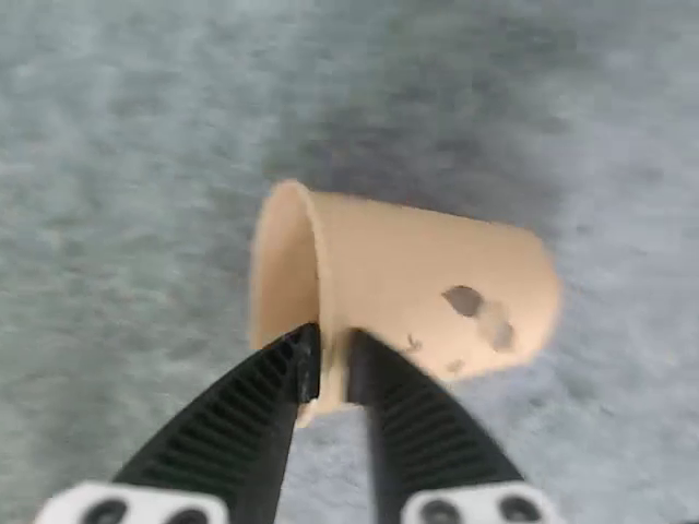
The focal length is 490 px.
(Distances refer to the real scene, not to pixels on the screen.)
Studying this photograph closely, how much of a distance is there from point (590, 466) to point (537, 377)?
6.4cm

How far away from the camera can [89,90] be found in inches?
6.94

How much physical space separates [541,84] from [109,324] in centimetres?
19.8

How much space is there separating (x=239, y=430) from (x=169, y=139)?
129mm

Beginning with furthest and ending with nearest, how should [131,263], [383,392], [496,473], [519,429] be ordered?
[519,429]
[131,263]
[383,392]
[496,473]

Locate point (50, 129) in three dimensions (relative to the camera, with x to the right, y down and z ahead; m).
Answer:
(-0.113, -0.049, 0.180)

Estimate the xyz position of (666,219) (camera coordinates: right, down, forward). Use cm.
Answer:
(13.0, -1.8, 21.0)

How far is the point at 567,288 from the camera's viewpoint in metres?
0.217

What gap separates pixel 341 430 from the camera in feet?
0.771

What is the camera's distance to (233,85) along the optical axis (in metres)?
0.180

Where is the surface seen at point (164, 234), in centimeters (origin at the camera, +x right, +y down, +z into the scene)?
(-7.8, -1.1, 19.6)

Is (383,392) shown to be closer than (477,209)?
Yes

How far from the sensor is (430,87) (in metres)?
0.185

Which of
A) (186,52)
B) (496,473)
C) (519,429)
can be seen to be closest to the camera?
(496,473)

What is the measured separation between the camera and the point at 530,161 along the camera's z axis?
0.197m

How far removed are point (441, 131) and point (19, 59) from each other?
0.153 metres

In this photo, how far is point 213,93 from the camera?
180 millimetres

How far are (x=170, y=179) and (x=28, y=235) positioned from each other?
0.061 meters

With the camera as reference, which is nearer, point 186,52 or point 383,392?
point 383,392

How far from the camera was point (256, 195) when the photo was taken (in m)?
0.194

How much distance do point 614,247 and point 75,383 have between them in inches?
9.47

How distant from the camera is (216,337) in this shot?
0.214 meters

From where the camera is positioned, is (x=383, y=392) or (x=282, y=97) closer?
(x=383, y=392)
